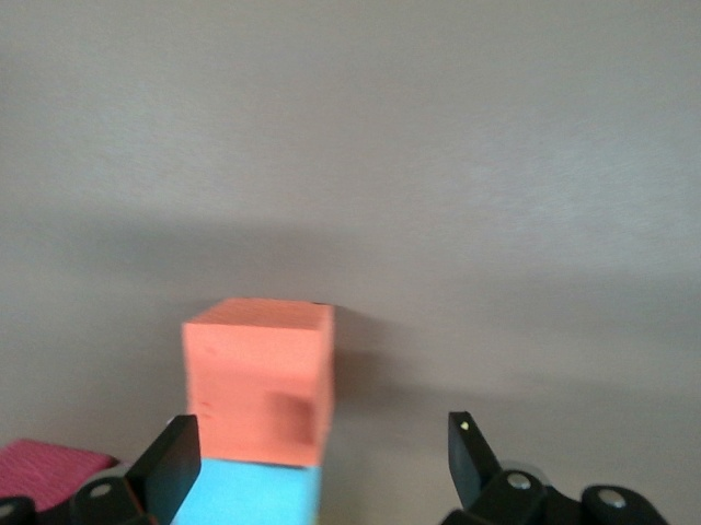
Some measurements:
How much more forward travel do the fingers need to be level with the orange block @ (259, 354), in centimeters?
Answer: approx. 1.3 centimeters
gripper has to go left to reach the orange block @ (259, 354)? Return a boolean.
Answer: true
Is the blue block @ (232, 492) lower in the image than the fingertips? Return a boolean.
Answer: true
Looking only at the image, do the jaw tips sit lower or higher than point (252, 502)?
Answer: higher
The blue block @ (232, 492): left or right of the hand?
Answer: left
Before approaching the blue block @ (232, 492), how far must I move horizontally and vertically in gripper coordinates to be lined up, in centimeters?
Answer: left 4.2 centimeters and down 4.2 centimeters
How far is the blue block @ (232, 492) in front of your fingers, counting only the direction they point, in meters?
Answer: approx. 0.015 meters
